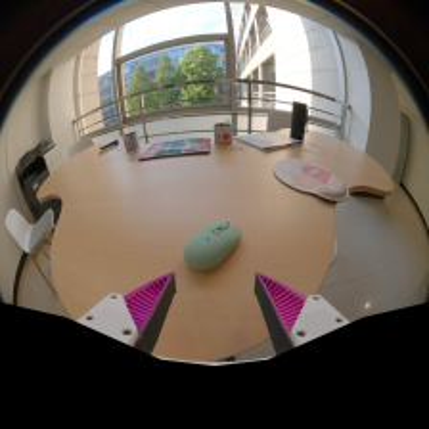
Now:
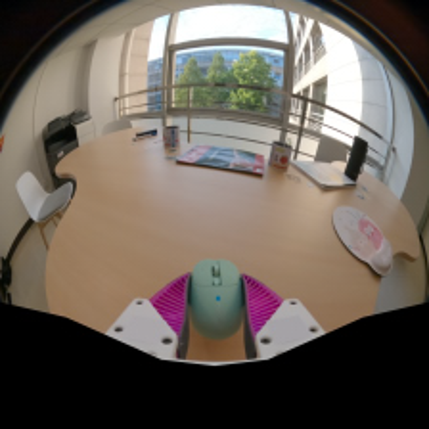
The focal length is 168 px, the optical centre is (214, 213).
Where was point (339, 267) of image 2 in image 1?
[283, 199]
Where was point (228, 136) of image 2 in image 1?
[184, 132]
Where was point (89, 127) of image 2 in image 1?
[55, 154]
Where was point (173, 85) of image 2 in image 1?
[124, 96]
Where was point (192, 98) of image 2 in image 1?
[144, 104]
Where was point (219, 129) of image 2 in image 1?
[174, 127]
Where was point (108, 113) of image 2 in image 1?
[69, 137]
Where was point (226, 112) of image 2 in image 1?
[179, 109]
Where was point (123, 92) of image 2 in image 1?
[79, 114]
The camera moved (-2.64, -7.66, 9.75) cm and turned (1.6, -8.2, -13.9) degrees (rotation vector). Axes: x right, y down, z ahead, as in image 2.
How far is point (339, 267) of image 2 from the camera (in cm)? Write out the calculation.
Same point in image 1: (283, 199)
Lens distortion: too large to triangulate
Estimated depth: about 23.2 cm
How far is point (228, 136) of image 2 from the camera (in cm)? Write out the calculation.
Same point in image 1: (184, 132)
Lens distortion: too large to triangulate
Estimated depth: about 185.2 cm
